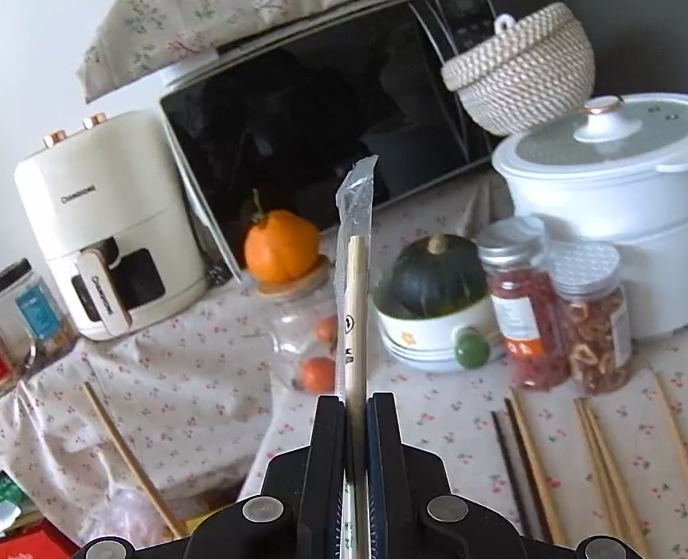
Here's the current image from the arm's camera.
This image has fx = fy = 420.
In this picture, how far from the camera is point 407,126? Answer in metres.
0.638 meters.
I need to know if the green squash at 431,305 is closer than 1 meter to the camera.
Yes.
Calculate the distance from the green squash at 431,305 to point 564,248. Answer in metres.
0.148 meters.
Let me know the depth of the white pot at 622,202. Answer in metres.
0.344 meters.
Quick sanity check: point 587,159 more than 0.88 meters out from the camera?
No.
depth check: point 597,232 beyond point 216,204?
No.
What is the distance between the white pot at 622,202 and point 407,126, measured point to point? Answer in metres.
0.352 meters.
